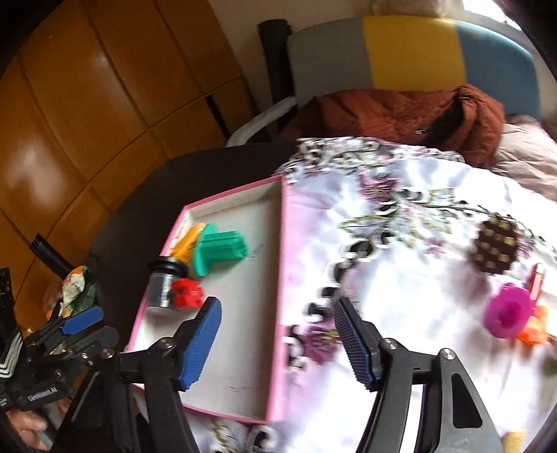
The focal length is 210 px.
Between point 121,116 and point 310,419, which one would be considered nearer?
point 310,419

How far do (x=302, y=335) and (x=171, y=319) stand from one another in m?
0.169

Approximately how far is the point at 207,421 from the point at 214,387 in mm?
39

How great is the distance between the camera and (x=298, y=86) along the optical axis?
0.791 metres

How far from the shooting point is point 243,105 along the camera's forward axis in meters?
1.189

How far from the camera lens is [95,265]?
1.530 feet

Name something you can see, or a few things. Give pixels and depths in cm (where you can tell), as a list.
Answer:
- pink-rimmed white tray (279, 285)
- floral cloth (400, 264): 19.2 cm
- red block (186, 294): 21.6 cm
- packet (75, 285)
- black cap (161, 285): 22.8 cm
- magenta disc (508, 312)

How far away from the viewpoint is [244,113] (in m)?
1.213

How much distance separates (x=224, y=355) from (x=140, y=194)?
71.5 centimetres

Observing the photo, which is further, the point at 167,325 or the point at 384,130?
the point at 384,130

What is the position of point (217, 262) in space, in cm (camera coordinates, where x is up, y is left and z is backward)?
(-2.5, 7.9, -27.5)

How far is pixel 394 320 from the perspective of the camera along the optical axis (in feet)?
0.529

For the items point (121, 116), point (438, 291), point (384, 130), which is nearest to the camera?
point (438, 291)

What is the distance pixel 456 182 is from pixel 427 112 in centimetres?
34.2

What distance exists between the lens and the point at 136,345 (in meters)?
0.205

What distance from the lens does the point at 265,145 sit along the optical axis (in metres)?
0.488

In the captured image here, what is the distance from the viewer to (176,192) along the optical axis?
0.507 metres

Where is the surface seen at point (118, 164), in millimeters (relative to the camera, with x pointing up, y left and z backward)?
(358, 712, -720)
